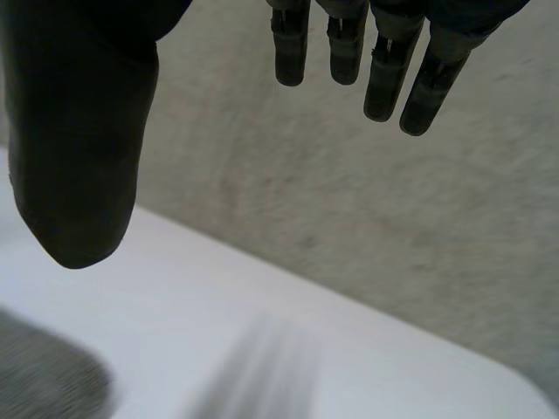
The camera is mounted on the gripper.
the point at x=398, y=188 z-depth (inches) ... 23.7
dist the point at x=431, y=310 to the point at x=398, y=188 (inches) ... 9.1
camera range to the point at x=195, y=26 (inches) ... 25.1
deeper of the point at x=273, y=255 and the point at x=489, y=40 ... point at x=273, y=255
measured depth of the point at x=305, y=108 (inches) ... 24.2
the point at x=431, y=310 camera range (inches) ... 24.5
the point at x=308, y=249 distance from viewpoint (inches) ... 25.8
